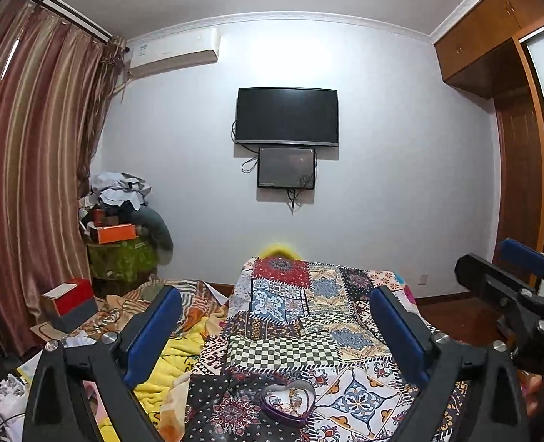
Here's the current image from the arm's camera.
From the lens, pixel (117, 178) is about 148cm away.
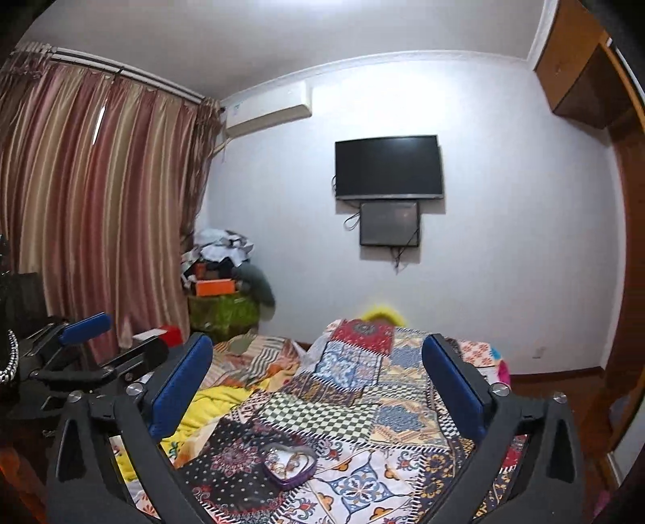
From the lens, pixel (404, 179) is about 146cm away.
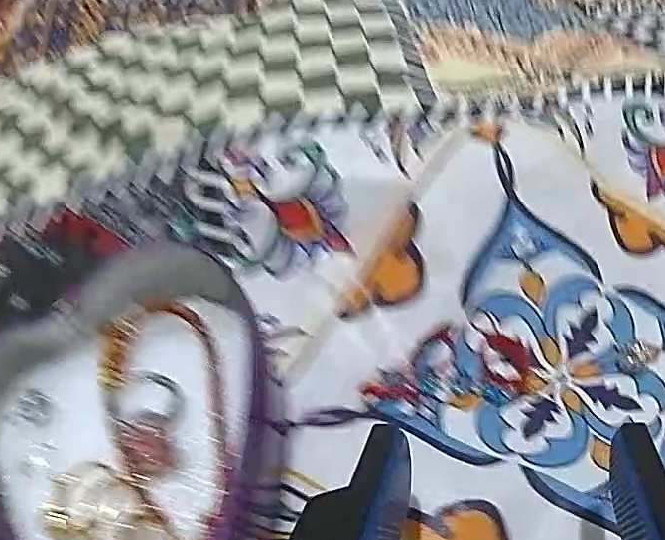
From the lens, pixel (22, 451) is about 15cm away.
